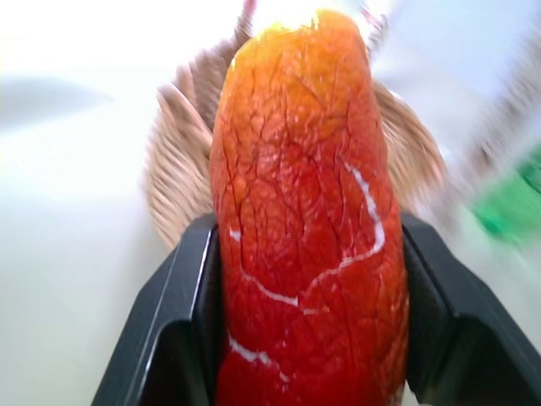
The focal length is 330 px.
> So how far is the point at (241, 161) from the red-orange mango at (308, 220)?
1.8 centimetres
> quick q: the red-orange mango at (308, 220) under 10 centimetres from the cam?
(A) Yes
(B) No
(A) Yes
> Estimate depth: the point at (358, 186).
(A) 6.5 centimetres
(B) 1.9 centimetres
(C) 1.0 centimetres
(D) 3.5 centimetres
(A) 6.5 centimetres
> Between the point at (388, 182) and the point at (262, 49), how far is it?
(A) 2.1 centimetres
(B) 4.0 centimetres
(B) 4.0 centimetres
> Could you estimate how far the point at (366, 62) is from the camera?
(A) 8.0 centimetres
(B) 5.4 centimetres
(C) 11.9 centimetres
(A) 8.0 centimetres
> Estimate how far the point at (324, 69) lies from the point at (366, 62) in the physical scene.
1.6 centimetres
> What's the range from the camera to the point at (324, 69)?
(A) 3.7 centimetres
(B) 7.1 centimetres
(B) 7.1 centimetres
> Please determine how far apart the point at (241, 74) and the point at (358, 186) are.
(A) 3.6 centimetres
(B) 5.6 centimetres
(A) 3.6 centimetres
